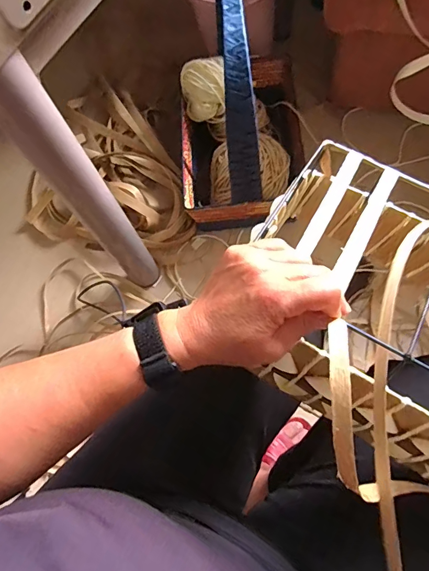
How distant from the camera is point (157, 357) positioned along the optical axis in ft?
1.02

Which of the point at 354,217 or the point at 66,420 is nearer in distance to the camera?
the point at 66,420

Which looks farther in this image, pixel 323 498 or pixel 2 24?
pixel 323 498

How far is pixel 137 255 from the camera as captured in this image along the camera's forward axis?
0.89m

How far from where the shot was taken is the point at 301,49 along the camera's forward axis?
4.117 feet

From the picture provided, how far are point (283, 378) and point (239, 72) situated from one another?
46.0 cm

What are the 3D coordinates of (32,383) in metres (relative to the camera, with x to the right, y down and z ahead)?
(-0.135, 0.072, 0.312)

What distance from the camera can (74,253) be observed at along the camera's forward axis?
1.05 m

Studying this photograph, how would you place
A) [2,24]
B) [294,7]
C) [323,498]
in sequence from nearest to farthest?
[2,24] → [323,498] → [294,7]

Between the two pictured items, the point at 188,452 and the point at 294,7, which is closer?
the point at 188,452

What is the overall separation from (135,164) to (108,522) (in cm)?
93.6

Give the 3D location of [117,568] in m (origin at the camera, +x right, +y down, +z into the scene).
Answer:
(-0.051, 0.151, 0.227)

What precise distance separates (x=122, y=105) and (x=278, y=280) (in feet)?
3.26

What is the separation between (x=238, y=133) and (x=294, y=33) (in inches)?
31.57

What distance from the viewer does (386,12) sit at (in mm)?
744

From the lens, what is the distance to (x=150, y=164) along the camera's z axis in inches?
41.18

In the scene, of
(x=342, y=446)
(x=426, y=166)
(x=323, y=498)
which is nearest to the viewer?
(x=342, y=446)

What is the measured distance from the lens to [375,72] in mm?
1013

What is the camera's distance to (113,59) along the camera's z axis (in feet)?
4.32

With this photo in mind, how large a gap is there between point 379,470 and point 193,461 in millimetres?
198

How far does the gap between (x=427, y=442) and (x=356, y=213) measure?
625mm

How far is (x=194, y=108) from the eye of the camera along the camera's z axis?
3.214ft

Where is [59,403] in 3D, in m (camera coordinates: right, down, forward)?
(-0.113, 0.086, 0.307)
